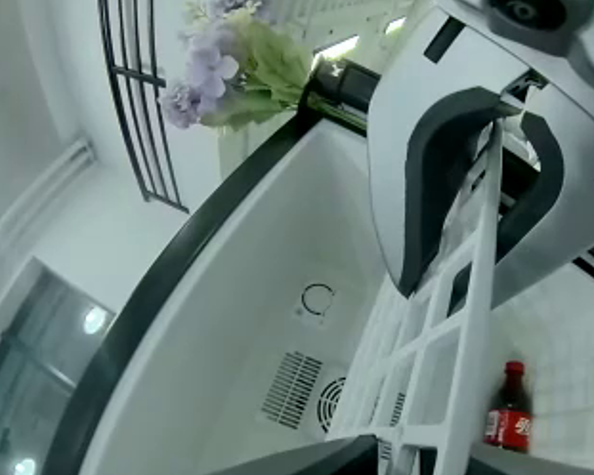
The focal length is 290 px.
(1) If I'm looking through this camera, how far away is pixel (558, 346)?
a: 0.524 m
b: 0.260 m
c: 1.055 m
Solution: b: 0.260 m
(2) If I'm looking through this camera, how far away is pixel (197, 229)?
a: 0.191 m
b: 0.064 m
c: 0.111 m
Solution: a: 0.191 m
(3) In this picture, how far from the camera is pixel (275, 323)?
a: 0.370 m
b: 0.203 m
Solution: a: 0.370 m
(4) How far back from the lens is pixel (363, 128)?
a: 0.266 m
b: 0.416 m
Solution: a: 0.266 m
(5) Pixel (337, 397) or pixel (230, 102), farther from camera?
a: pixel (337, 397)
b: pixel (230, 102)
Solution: a: pixel (337, 397)
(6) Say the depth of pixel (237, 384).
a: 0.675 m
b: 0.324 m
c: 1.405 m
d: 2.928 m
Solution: b: 0.324 m
